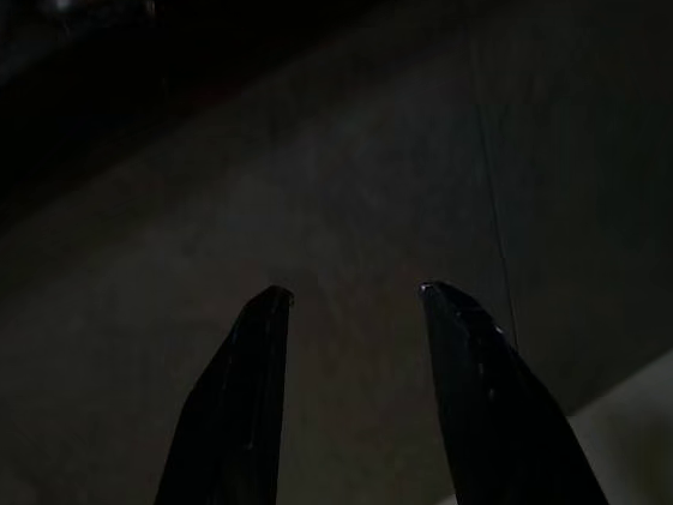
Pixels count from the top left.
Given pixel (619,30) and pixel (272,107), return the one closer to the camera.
pixel (272,107)
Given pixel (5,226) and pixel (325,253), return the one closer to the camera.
pixel (5,226)
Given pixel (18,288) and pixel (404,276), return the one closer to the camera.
pixel (18,288)
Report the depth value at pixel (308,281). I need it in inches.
14.1 inches
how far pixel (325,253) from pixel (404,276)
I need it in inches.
3.3 inches
